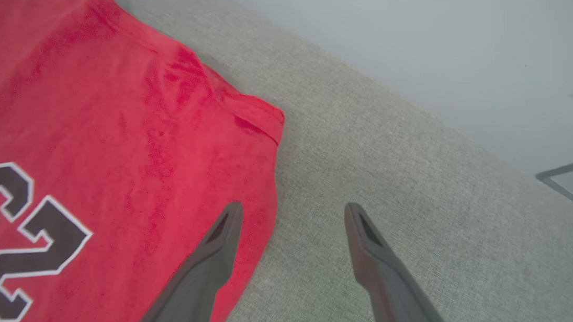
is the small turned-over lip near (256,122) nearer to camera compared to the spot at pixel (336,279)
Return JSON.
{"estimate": false}
